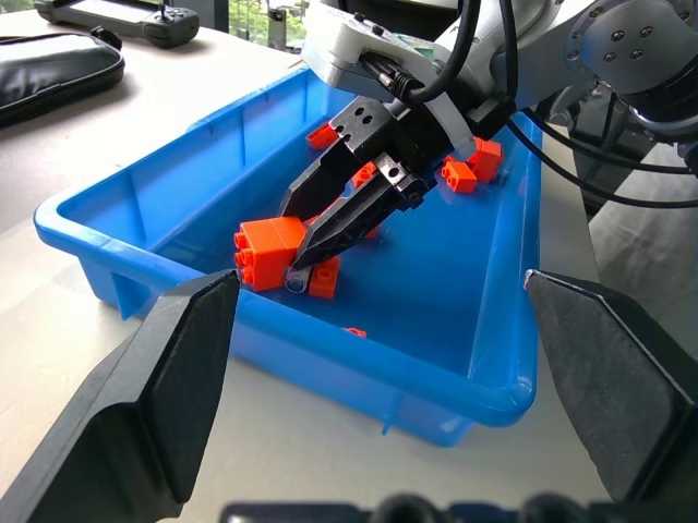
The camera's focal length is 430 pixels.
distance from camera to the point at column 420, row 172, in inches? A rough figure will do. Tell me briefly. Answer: The camera sees the point at column 420, row 172 at a depth of 9 inches.
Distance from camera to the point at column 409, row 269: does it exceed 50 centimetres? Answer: no
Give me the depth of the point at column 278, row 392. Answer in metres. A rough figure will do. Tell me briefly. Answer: The estimated depth of the point at column 278, row 392 from the camera is 0.21 metres.
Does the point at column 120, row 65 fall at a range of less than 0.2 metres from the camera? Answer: no
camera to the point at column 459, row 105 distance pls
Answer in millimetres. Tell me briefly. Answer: Looking through the camera, the point at column 459, row 105 is about 225 millimetres away.
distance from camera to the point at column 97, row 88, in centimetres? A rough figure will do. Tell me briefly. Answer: The point at column 97, row 88 has a depth from the camera of 46 centimetres.
